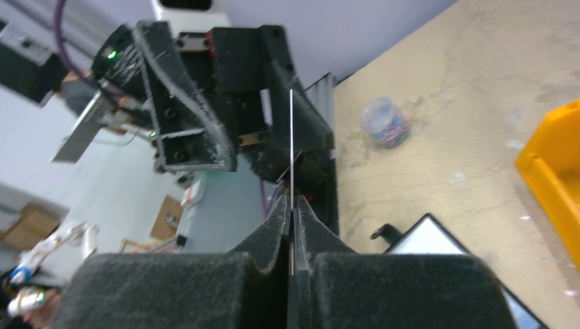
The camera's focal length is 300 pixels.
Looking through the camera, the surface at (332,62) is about 67 centimeters away.
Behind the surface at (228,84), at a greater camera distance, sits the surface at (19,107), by 191 centimeters.
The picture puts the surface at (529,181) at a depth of 27 centimeters.
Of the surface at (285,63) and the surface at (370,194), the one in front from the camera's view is the surface at (285,63).
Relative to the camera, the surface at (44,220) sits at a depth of 222 centimeters.
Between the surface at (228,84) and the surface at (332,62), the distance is 49 centimeters.
